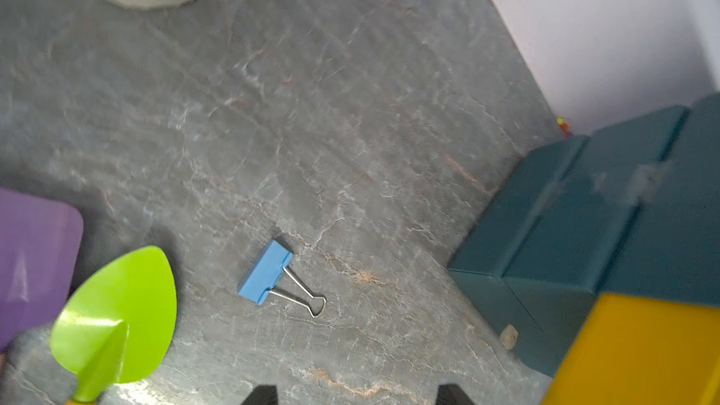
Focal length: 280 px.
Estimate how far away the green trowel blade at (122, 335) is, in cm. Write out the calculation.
Actual span ≈ 8.2 cm
Endpoints: (94, 274), (143, 378)
Span in pixels = √((143 - 94)² + (378 - 274)²) = 115 px
Depth = focal length · actual span / span in pixels = 280 · 8.2 / 115 = 20.0 cm
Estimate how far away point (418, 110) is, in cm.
31.9
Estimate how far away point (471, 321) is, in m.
0.349
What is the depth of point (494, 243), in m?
0.296
